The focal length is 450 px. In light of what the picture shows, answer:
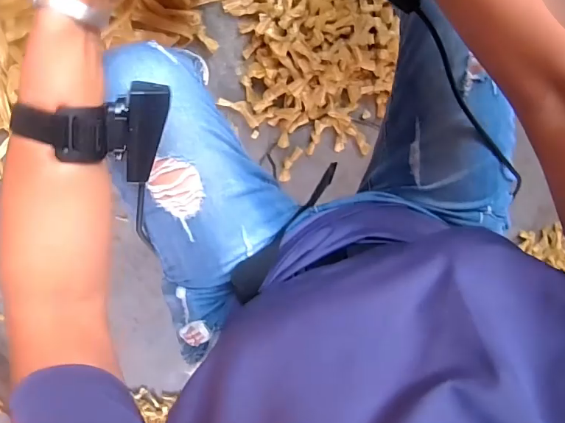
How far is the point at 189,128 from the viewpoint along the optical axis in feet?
1.152

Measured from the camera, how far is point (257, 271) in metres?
0.420

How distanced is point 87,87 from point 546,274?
0.307m

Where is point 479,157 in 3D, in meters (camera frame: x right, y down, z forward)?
(0.188, -0.042, 0.397)

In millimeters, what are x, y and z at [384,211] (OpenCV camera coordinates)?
(98, 3, 427)

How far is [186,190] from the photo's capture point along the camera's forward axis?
36.4 cm

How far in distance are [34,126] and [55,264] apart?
0.090 meters

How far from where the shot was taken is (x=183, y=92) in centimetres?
34.4

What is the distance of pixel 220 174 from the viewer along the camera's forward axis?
0.386m

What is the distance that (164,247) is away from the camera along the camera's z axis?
0.419 metres

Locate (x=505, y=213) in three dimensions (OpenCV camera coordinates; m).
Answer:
(0.253, 0.012, 0.465)

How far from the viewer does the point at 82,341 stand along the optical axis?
0.280 metres

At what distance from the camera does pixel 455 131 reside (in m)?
0.387

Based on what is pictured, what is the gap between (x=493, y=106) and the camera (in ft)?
1.243
